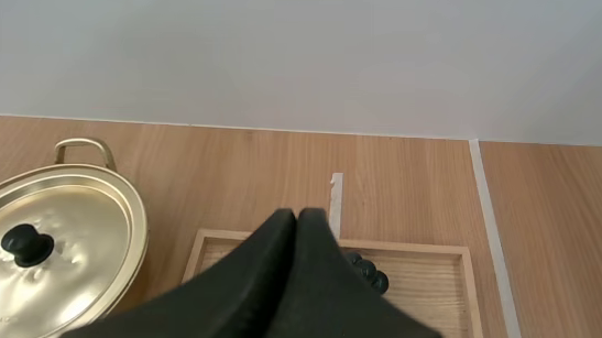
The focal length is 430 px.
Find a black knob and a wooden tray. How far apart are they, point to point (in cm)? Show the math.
Black knob: pixel (30, 247), depth ≈ 32.3 cm
Wooden tray: pixel (430, 277), depth ≈ 40.1 cm
Gap in the image plane ≈ 32.6 cm
Depth gap = 40.1 − 32.3 = 7.8 cm
Straight-line distance = √(gap in the image plane² + depth gap²) = √(32.6² + 7.8²) = 33.5 cm
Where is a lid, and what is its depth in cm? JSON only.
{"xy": [69, 222], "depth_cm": 36.0}
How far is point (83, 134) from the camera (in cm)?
51.9
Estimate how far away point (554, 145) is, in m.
0.53
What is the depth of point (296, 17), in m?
0.41
